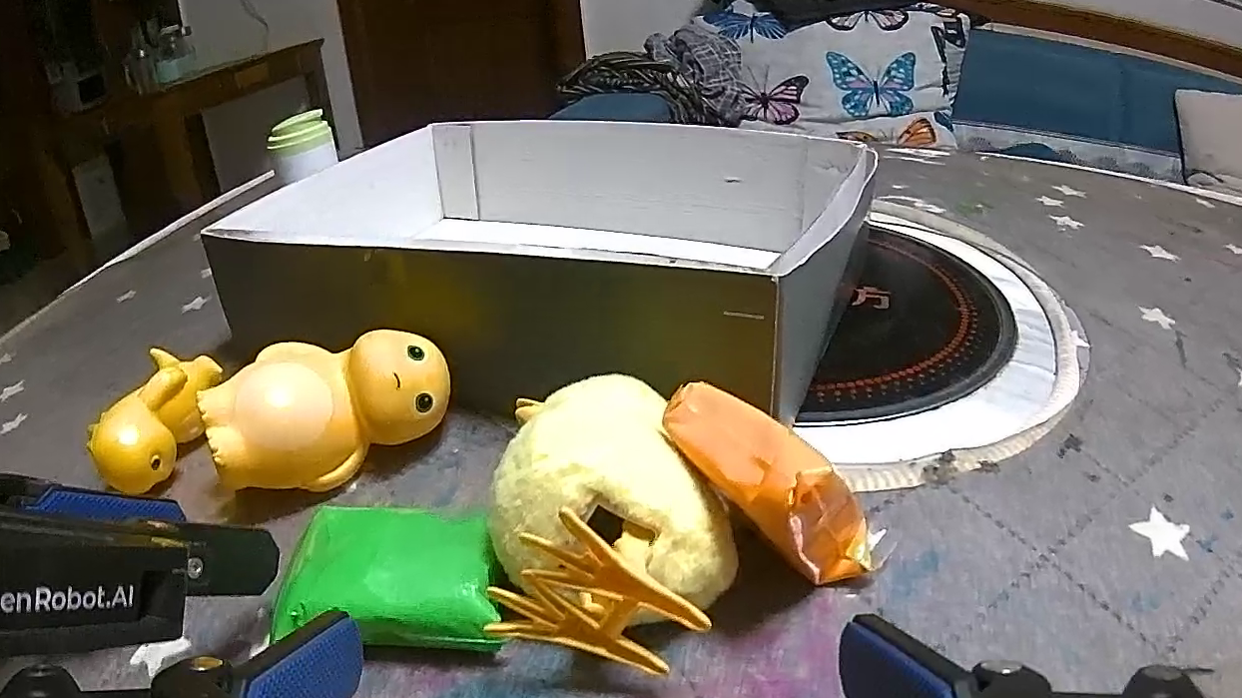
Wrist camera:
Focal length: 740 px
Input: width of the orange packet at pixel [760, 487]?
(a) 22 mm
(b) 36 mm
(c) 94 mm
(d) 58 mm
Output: a
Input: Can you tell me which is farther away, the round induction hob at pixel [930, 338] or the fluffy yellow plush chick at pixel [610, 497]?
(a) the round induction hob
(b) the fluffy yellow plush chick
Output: a
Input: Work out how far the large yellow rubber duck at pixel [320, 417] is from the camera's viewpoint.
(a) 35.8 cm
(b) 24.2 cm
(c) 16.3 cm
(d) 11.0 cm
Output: b
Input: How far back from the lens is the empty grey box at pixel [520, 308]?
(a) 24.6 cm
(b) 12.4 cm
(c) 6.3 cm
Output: a
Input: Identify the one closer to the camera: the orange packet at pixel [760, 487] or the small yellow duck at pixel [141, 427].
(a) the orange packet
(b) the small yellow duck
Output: a
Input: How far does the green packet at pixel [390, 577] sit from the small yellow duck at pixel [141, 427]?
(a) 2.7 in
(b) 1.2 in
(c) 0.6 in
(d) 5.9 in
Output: d
